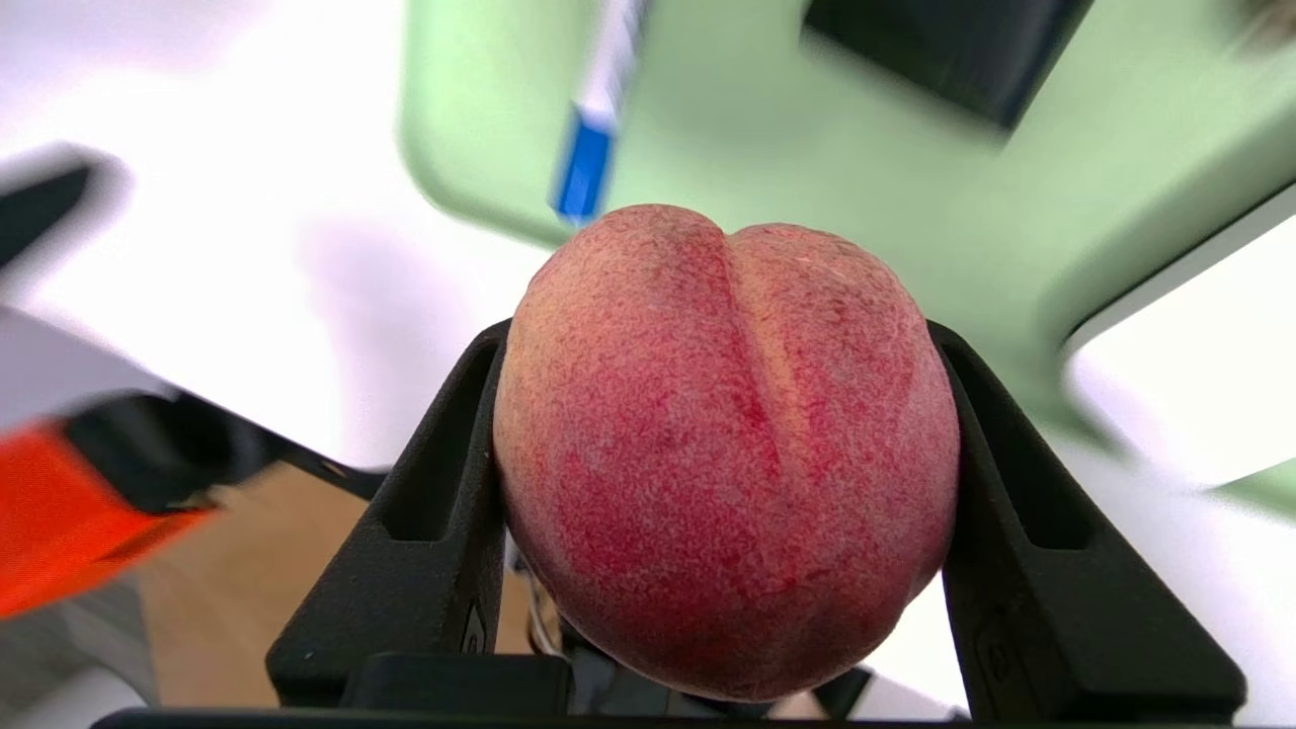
To fit around the peach, the fingers should spread 6.1 cm.
